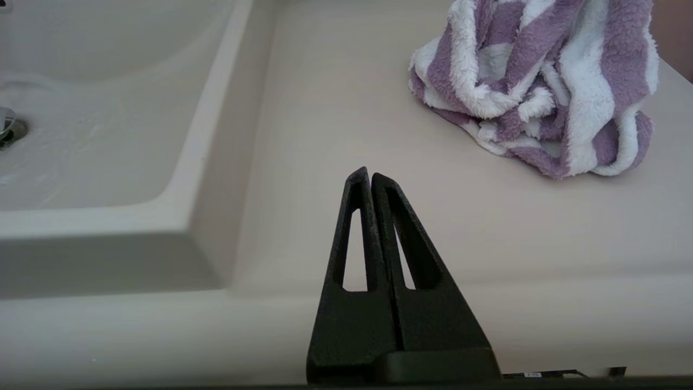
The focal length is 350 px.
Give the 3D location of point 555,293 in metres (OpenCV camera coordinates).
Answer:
(0.105, 0.049, 0.175)

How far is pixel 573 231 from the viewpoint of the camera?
0.206 metres

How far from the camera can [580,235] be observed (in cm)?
20.3

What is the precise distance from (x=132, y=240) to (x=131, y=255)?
1.3cm

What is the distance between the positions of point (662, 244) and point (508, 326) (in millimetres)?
111

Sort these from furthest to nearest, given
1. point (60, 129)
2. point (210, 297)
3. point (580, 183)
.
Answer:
1. point (60, 129)
2. point (580, 183)
3. point (210, 297)

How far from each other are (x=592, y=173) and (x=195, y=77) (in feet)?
1.145

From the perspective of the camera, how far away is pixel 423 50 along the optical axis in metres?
0.259

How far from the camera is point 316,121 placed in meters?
0.277

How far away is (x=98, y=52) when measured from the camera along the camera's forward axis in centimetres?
36.1

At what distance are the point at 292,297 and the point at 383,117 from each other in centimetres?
15.8

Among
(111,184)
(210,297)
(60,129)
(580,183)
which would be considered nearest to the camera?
(210,297)

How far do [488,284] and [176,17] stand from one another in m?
0.370

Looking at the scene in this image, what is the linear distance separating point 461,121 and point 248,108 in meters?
0.158

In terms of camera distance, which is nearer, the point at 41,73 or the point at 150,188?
the point at 150,188

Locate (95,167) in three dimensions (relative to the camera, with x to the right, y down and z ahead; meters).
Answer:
(-0.212, -0.024, 0.289)

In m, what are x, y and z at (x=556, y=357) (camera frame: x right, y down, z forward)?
(0.102, 0.079, 0.169)

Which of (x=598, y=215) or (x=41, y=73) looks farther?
(x=41, y=73)

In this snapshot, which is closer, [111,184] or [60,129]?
[111,184]

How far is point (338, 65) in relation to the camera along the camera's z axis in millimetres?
322

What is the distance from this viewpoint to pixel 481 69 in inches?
9.03

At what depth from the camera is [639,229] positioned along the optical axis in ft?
0.668

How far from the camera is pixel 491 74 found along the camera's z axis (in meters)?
0.231
